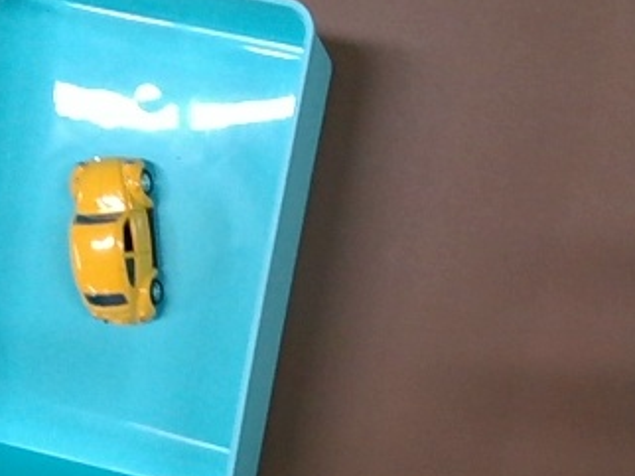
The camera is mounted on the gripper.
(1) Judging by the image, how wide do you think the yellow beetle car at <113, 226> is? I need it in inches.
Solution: 1.9 in.
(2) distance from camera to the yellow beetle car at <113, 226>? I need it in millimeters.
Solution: 459 mm.
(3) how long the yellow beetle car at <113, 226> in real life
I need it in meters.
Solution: 0.101 m.
